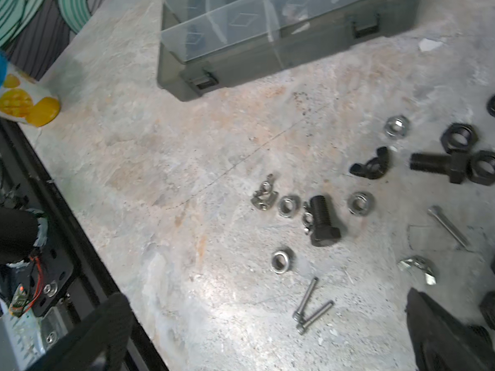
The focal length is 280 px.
To avoid the black bolt, the gripper should sidestep left.
In image coordinates, the gripper lies on the following side of the silver nut: left.
